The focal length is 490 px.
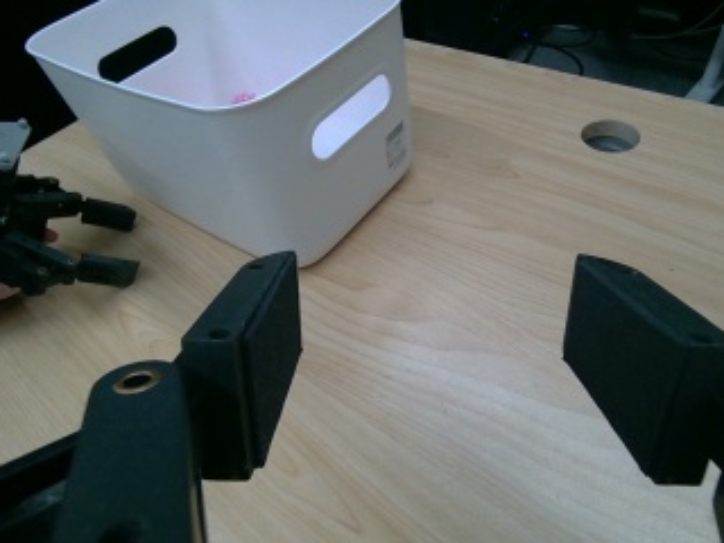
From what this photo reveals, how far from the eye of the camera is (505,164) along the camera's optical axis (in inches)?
16.70

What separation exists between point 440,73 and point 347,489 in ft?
1.464

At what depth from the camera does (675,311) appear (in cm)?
7.4

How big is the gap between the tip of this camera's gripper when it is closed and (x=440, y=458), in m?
0.190

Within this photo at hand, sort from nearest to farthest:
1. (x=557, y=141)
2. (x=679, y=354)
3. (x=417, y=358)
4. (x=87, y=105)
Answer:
(x=679, y=354) < (x=417, y=358) < (x=87, y=105) < (x=557, y=141)

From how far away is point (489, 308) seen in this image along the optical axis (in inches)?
13.01

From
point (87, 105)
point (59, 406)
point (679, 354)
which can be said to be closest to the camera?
point (679, 354)

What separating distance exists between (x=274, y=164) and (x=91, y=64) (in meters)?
0.244

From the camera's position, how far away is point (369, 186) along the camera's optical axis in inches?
15.00

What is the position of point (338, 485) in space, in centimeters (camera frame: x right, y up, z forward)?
(-1.3, -11.9, 27.3)

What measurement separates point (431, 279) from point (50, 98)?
0.626m

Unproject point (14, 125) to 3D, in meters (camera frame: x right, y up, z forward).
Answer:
(-0.244, 0.103, 0.360)

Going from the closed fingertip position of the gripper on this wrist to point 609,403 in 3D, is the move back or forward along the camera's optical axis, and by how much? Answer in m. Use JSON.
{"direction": "back", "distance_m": 0.028}

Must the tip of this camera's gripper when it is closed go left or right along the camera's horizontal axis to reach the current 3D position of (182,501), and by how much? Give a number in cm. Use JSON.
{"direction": "left", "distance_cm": 3.4}

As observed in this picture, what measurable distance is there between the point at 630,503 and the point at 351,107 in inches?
14.39

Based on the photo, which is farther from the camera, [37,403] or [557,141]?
[557,141]

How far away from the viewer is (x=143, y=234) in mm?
445

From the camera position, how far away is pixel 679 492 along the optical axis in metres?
0.238

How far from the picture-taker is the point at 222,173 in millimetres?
312

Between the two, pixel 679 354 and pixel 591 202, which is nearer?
pixel 679 354

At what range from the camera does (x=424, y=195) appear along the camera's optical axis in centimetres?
41.4

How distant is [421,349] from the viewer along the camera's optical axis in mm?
319

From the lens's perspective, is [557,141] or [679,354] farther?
[557,141]

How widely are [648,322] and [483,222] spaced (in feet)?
1.038

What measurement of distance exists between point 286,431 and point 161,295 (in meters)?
0.163

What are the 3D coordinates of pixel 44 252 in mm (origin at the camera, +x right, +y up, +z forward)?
(-225, 14, 362)

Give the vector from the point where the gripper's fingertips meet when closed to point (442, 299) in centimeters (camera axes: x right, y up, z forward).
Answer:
(4.1, -1.3, 23.1)
